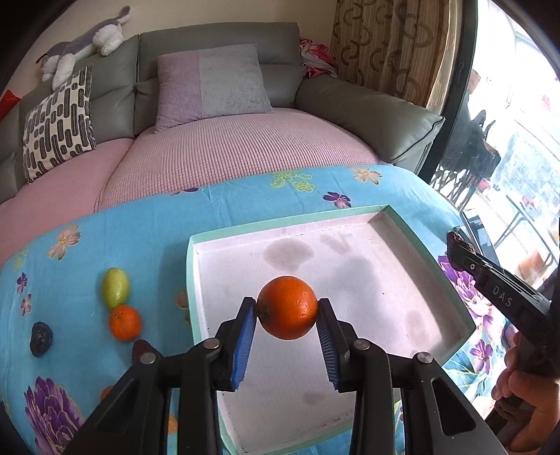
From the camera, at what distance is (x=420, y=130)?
0.48 meters

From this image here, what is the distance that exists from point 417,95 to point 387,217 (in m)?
0.69

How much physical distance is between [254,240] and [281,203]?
0.09 metres

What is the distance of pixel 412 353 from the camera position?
0.600 feet

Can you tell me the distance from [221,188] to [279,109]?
575 millimetres

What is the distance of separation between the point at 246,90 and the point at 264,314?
0.73 meters

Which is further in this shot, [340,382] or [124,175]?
[124,175]

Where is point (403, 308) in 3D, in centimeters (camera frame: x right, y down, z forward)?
(14.2, 7.3, 21.8)

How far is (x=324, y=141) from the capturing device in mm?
502

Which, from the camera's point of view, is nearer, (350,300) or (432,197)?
(350,300)

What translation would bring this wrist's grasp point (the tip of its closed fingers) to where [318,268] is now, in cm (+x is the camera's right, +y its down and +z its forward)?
(4.1, -0.9, 11.8)

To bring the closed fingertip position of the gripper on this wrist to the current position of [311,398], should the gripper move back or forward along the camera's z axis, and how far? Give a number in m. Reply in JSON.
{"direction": "forward", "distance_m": 0.023}

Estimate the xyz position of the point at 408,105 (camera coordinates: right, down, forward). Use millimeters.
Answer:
(401, -455, 491)

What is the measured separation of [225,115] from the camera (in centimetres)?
58.5

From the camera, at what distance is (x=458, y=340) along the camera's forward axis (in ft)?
0.61

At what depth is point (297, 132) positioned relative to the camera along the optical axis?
0.52m

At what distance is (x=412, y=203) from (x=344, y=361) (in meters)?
0.40

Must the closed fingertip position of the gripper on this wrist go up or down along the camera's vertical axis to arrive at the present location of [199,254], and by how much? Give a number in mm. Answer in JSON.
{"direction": "up", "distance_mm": 26}

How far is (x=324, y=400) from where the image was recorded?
0.15m

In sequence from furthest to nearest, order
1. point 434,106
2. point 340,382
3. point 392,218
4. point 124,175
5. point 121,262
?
point 434,106
point 124,175
point 392,218
point 121,262
point 340,382

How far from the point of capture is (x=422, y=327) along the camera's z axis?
7.97 inches

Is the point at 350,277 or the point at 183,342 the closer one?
the point at 183,342

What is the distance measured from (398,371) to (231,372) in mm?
62

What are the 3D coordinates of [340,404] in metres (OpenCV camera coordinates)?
(0.051, 0.142, 0.151)

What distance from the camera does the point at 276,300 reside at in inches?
4.07

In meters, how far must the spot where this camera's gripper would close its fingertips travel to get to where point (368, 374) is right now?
0.08

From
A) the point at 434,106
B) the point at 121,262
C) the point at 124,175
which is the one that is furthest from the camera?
the point at 434,106
